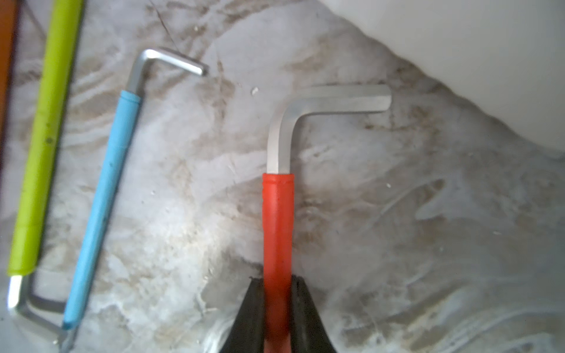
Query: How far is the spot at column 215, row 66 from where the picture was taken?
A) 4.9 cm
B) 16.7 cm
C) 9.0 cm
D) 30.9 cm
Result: C
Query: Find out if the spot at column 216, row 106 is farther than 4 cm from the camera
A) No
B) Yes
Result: B
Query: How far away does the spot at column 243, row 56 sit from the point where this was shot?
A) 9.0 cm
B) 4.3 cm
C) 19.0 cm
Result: A
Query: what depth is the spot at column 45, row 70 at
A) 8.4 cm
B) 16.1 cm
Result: A
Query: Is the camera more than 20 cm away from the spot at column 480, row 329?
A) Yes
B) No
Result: B
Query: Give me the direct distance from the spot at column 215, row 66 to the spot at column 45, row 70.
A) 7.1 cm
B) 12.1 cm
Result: A
